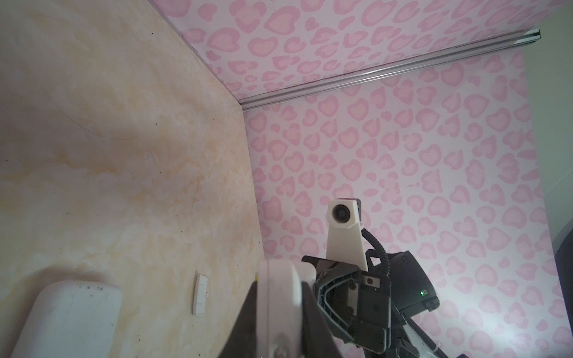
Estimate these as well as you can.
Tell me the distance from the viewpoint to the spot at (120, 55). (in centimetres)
Around 22.3 centimetres

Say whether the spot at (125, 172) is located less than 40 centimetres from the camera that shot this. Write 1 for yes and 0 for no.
1

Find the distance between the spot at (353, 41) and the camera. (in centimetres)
Around 53.0 centimetres

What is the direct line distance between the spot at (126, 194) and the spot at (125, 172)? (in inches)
Around 0.8 inches

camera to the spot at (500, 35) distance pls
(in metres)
Around 0.628 metres

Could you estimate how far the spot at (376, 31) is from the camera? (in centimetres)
Around 50.8 centimetres

